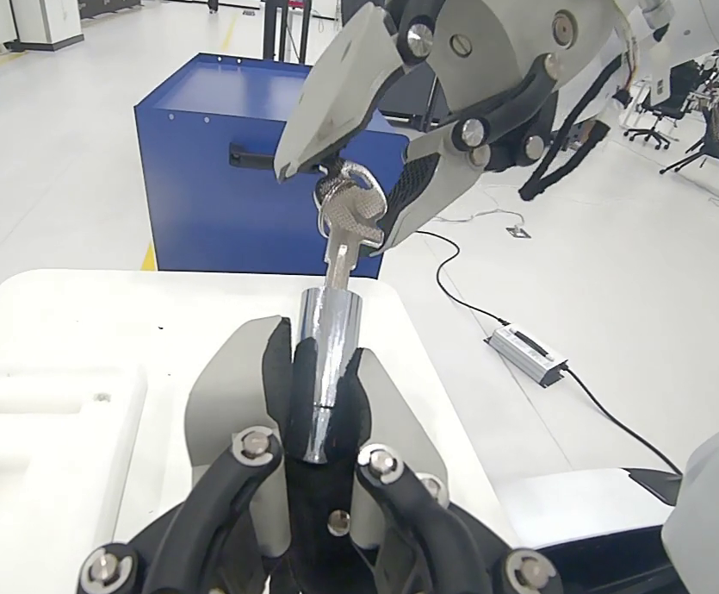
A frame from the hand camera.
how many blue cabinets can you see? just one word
one

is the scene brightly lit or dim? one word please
bright

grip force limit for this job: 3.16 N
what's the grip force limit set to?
3.16 N

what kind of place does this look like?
it looks like an indoor lab or workshop with a pale, shiny floor.

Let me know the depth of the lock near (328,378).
10.7 cm.

